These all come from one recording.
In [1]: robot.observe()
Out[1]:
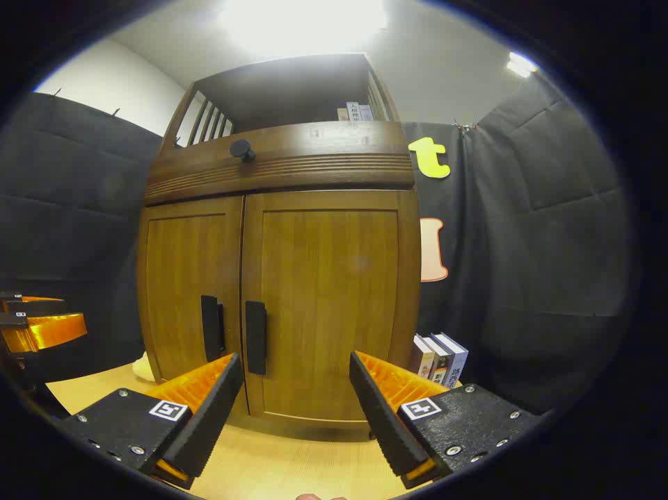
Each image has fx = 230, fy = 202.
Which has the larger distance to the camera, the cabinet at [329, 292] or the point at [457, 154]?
point at [457, 154]
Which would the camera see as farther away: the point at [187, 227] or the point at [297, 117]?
point at [297, 117]
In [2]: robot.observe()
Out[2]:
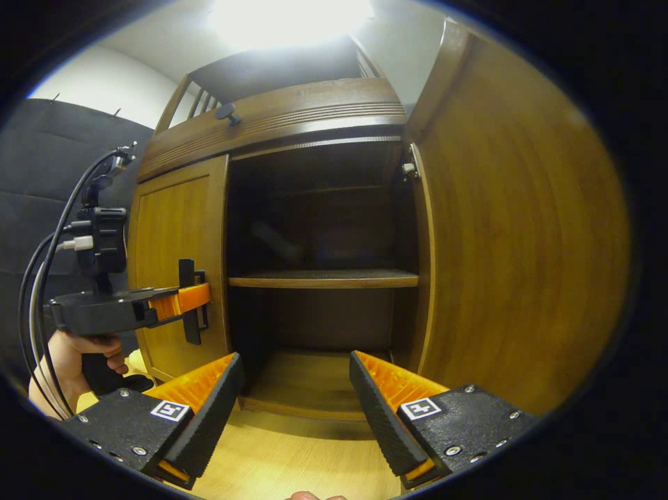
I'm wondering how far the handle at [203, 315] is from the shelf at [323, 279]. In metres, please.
0.192
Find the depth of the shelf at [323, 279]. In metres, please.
0.279
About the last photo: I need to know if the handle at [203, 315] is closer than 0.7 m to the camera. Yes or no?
yes
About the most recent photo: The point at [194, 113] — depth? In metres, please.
0.509
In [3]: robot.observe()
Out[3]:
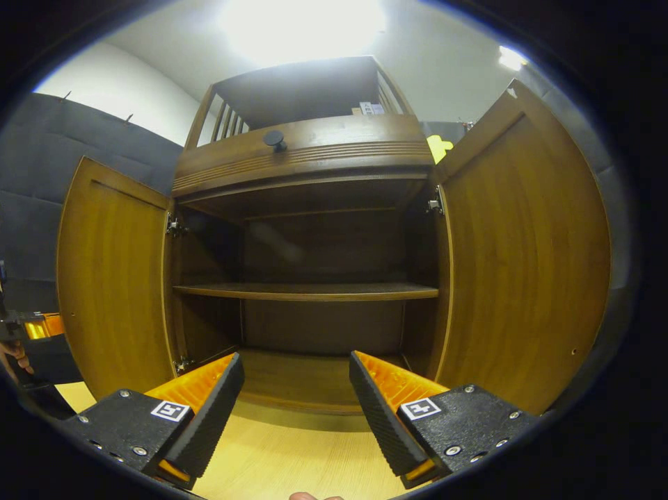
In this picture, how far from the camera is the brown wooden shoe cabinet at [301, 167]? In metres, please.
0.352
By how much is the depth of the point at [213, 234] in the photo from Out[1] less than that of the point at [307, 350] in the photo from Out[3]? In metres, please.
0.352
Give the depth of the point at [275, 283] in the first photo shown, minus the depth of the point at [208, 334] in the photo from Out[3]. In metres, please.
-0.183
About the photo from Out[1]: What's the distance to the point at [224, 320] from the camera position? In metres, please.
0.323
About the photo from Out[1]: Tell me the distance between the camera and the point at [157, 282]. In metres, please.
0.337
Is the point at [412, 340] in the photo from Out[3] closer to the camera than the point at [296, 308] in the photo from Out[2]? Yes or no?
yes
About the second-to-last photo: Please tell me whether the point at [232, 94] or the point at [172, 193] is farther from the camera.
point at [232, 94]
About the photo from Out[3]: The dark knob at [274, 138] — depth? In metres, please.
0.333
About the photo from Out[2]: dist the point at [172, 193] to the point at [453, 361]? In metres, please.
0.475
